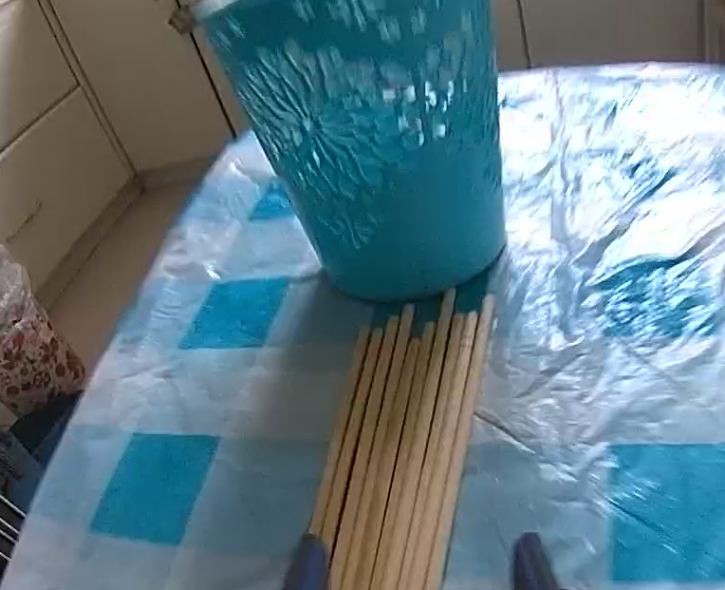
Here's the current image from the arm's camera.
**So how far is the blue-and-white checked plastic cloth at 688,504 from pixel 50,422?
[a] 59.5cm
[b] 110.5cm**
b

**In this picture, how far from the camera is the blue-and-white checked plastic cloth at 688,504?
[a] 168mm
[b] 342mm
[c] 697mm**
a

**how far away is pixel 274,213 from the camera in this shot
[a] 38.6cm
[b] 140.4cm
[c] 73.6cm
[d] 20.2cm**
a

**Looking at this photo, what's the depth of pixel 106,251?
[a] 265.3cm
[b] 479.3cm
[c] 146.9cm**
c

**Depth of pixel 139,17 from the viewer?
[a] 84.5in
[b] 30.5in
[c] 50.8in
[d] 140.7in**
c

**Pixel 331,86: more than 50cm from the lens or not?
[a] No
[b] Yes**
a

